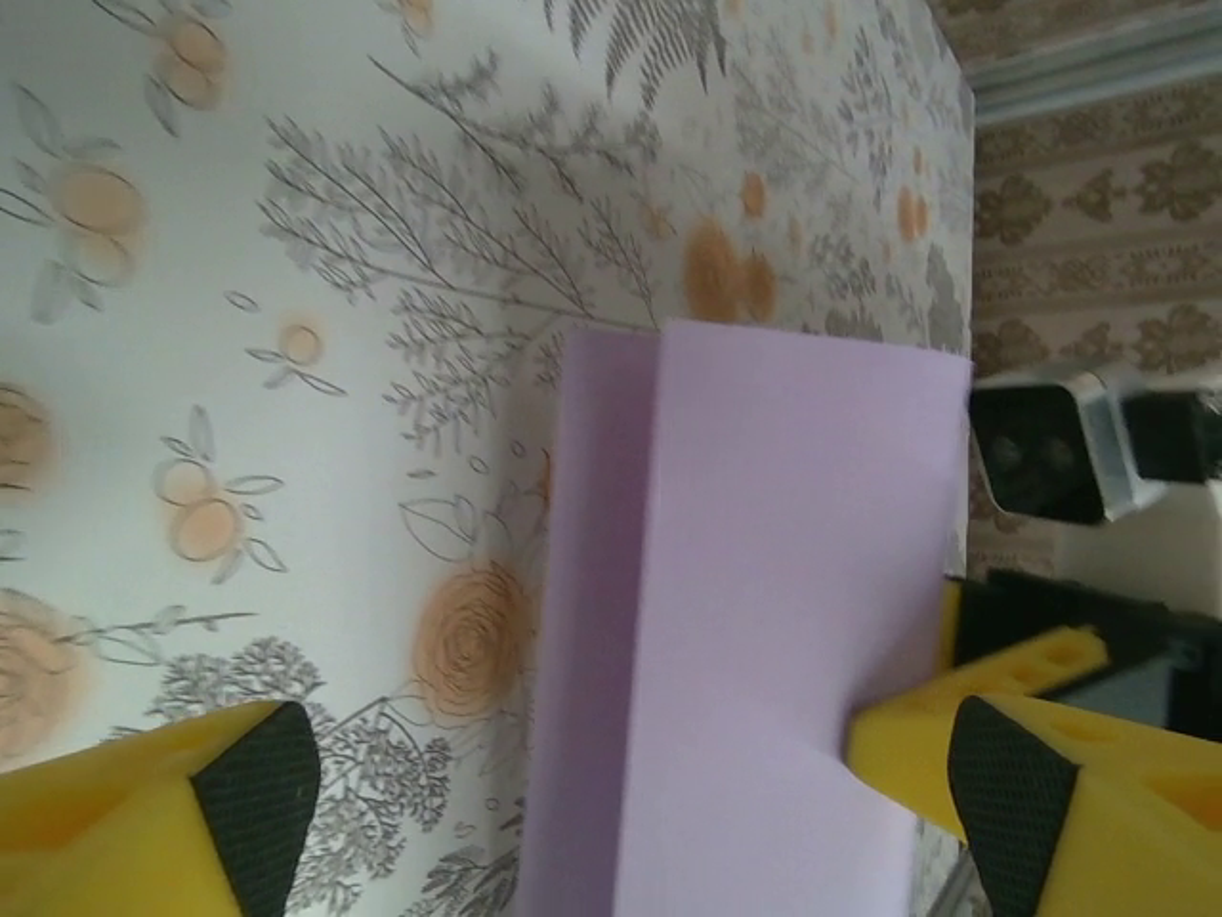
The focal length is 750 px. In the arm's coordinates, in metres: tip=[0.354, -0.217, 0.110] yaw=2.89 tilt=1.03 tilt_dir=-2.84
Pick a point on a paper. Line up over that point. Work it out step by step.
Paper: at (804, 482)
Going straight down, the gripper lands at: (247, 639)
Error right in the picture: about 0.077 m
Error up in the picture: about 0.030 m
Picture right, in the arm's axes = (cos(yaw), sin(yaw)) = (cos(2.89), sin(2.89)) = (-0.969, 0.249)
Picture up, in the arm's axes = (-sin(yaw), cos(yaw)) = (-0.249, -0.969)
Move = error right * picture right + error up * picture up = 0.077 * (-0.969, 0.249) + 0.030 * (-0.249, -0.969) = (-0.082, -0.010) m
New position = tip + move = (0.354, -0.217) + (-0.082, -0.010) = (0.272, -0.227) m
Distance to move = sqrt((-0.082)^2 + (-0.010)^2) = 0.083 m
Lined up before moving (within 0.02 m)? 0.083 >= 0.02, so no
